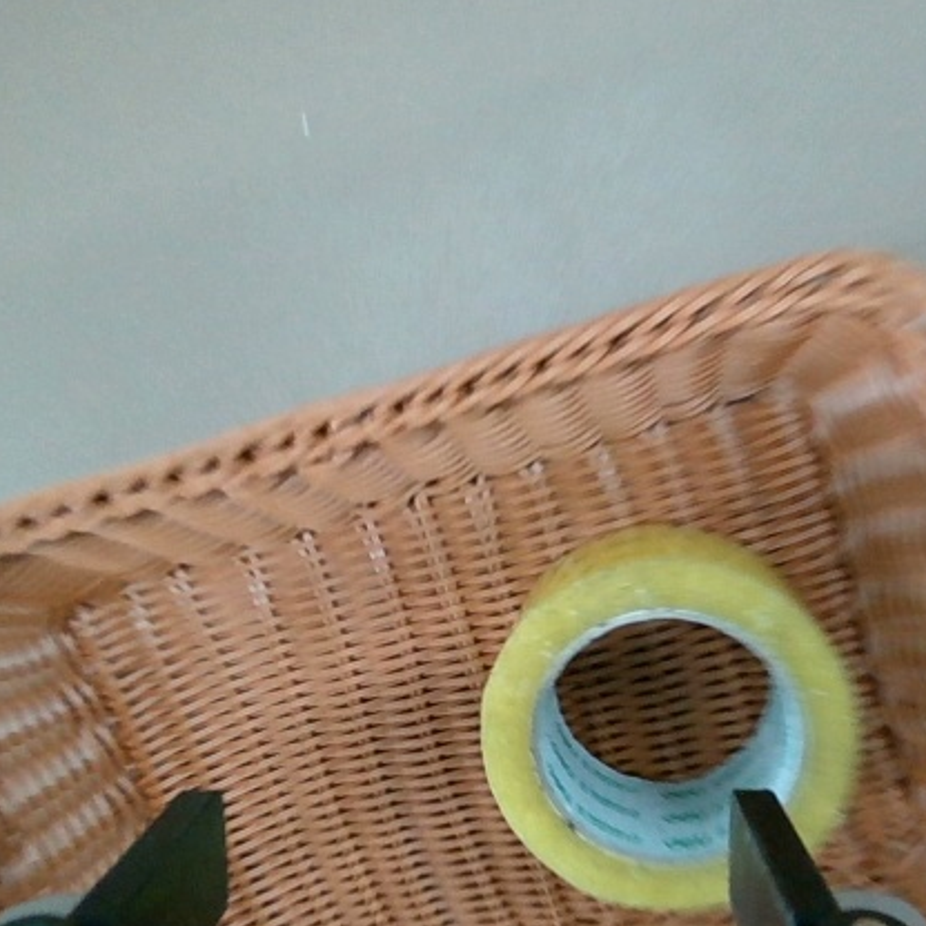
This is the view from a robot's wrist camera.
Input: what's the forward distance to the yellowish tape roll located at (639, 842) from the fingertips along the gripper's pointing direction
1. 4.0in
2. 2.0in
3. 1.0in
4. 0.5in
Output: 1
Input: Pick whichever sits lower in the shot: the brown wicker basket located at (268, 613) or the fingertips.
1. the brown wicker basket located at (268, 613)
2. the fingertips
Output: 2
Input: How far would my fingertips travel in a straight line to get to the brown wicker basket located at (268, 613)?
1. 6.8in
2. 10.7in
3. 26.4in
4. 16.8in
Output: 1
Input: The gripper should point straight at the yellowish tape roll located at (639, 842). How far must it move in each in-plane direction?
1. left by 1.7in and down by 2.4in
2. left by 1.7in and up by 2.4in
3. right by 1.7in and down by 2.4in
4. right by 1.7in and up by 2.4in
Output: 3
